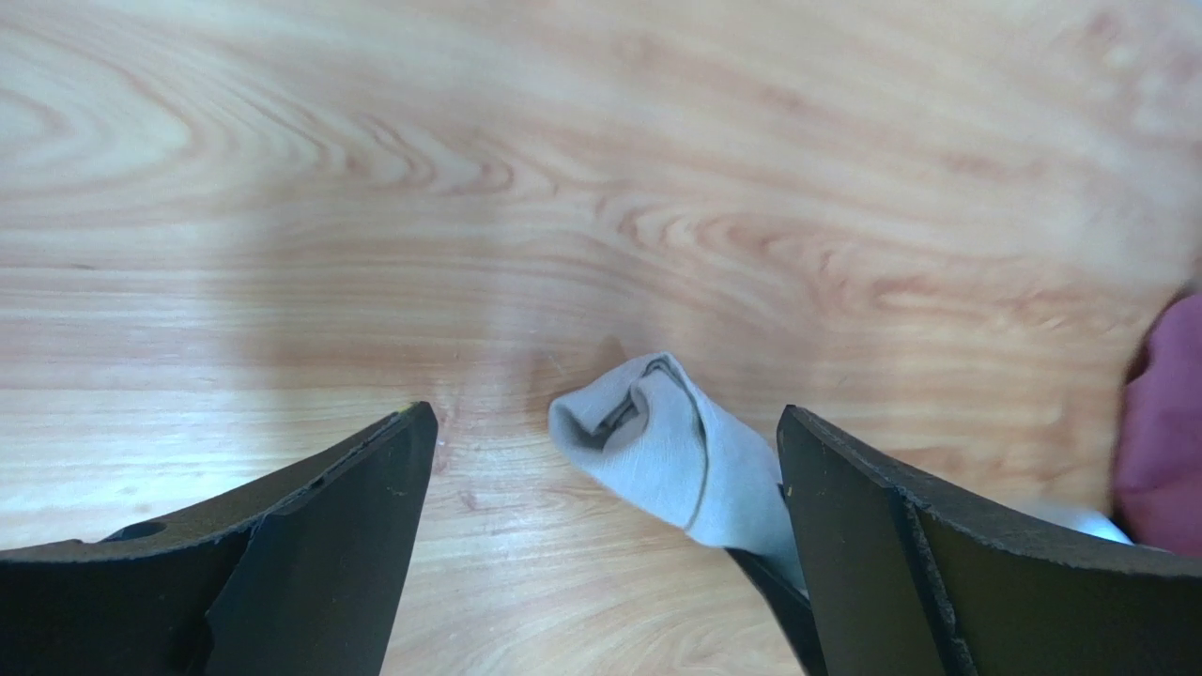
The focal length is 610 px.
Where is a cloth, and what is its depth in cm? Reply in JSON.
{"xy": [665, 449], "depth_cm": 22.2}
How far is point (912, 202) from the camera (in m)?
0.332
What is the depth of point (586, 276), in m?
0.249
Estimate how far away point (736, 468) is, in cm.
23.7
